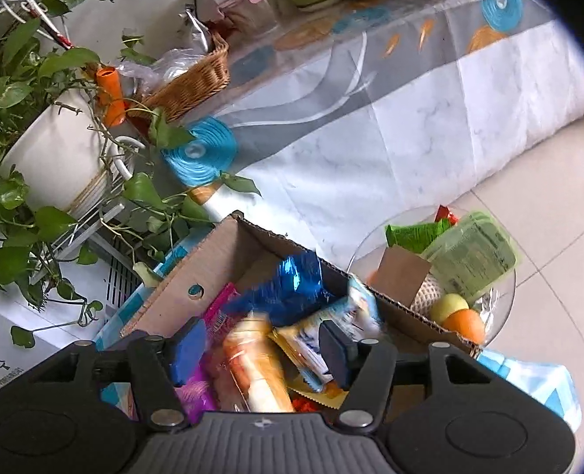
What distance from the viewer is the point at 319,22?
48.5 cm

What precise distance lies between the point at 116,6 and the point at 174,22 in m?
0.14

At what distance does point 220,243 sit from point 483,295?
391 millimetres

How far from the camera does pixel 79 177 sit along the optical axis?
1.212 feet

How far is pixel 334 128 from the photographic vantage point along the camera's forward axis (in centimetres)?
47.2

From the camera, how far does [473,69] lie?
0.44 m

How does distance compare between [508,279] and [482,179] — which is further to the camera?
[482,179]

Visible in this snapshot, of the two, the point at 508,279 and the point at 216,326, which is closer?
the point at 216,326

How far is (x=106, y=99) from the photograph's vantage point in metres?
0.41

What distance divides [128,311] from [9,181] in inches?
11.93

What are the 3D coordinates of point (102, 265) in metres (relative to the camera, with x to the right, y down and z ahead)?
(-0.439, 0.067, 0.671)

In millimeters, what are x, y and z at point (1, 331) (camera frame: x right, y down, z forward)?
(-486, 161, 372)

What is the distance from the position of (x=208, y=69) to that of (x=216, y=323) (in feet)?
1.16

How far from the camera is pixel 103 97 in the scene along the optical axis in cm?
40.2

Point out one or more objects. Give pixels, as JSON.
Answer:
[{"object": "glass bowl", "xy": [505, 289]}, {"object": "orange-and-white packet", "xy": [254, 364]}, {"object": "light-blue packet", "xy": [355, 312]}]

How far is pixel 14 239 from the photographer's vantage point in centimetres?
30.1

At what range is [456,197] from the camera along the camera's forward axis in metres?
0.64

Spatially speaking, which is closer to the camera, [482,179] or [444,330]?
[444,330]
